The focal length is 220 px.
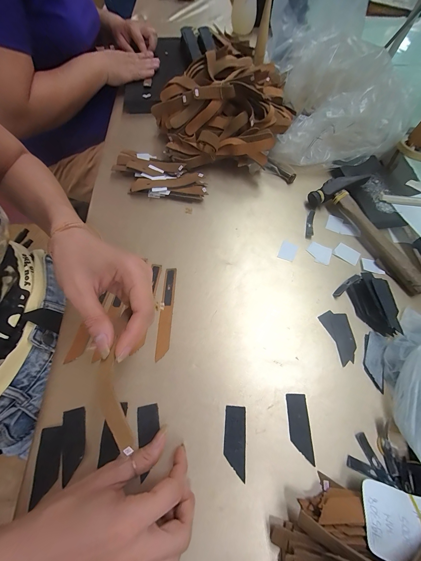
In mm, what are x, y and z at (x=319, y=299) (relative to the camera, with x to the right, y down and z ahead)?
(153, 26, 312)

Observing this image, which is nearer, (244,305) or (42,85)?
(244,305)

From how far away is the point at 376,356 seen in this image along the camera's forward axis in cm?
27.8

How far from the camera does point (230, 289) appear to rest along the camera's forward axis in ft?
1.036

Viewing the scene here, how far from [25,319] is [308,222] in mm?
440

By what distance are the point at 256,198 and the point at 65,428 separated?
41.9cm

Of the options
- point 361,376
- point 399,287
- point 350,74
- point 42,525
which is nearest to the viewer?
point 42,525

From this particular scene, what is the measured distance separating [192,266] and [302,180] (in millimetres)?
271

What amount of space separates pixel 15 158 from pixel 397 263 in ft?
1.738

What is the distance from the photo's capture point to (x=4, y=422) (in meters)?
0.296

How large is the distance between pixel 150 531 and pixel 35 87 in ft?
2.132

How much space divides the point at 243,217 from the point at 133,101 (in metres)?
0.378

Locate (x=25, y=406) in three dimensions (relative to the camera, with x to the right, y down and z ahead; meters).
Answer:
(-0.251, 0.171, 0.300)

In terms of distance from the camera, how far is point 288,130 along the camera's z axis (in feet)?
1.249

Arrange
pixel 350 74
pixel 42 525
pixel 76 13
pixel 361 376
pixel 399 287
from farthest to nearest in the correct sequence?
pixel 76 13 → pixel 350 74 → pixel 399 287 → pixel 361 376 → pixel 42 525

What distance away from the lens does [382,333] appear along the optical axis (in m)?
0.289

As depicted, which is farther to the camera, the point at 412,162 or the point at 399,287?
the point at 412,162

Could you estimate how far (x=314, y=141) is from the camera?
37.1 centimetres

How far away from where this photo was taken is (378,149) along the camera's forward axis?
382 mm

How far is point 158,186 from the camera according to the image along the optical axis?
378mm

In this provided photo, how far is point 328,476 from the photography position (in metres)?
0.227

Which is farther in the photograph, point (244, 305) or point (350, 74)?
point (350, 74)

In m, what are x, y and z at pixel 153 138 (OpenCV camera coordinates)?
(-0.119, -0.297, 0.465)
